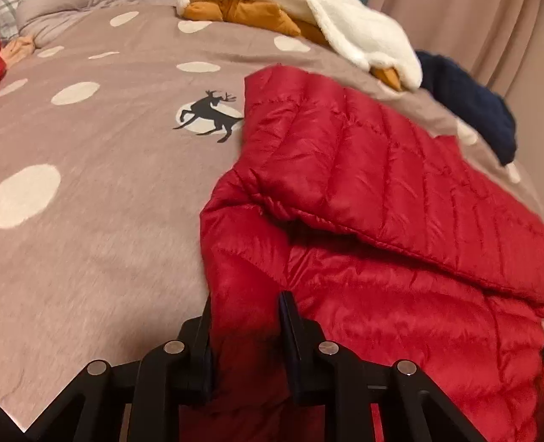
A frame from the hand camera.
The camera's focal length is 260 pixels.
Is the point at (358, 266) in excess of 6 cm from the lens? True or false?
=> true
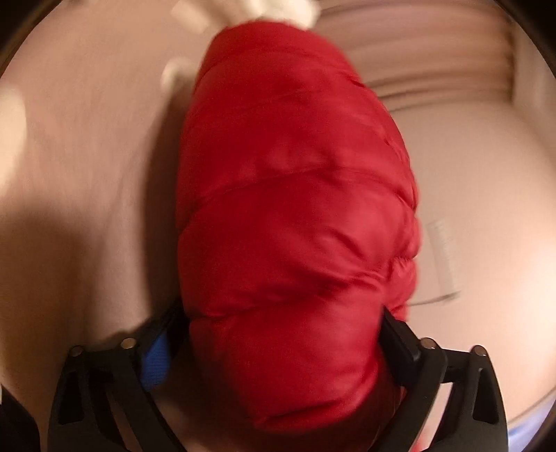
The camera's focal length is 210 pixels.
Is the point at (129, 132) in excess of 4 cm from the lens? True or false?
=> true
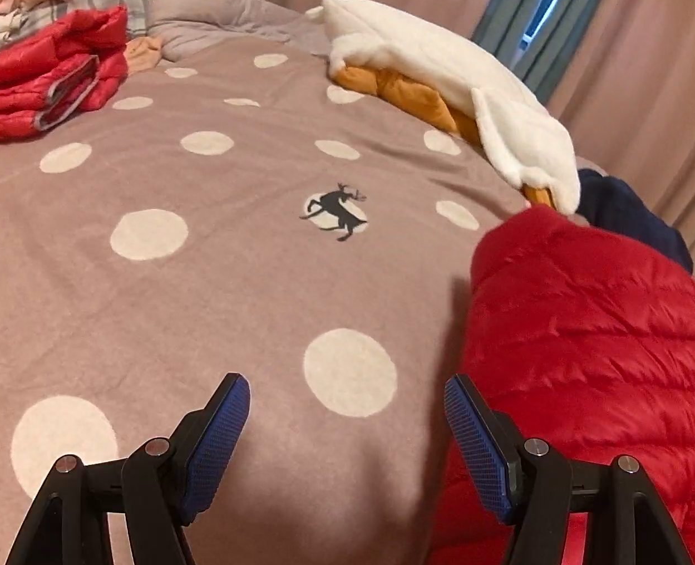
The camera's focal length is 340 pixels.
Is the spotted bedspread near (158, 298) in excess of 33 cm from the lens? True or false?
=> false
